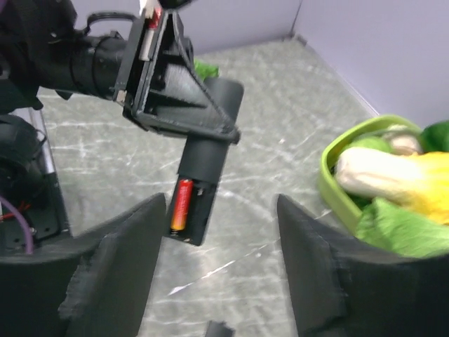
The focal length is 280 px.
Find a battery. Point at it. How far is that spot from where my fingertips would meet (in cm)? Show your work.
Where the fingertips would meet: at (219, 201), depth ~ 14.9 cm
Battery: at (186, 184), depth ~ 23.3 cm
Ahead = object depth - fingertip depth = 23.3 - 14.9 = 8.4 cm
Right of the fingertips ~ -3.1 cm
Down from the fingertips ~ -0.4 cm
Total distance = sqrt(ahead**2 + right**2 + down**2) = sqrt(8.4**2 + (-3.1)**2 + (-0.4)**2) = 9.0 cm
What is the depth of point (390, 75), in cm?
65.4
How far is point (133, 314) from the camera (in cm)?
10.3
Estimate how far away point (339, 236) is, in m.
0.089
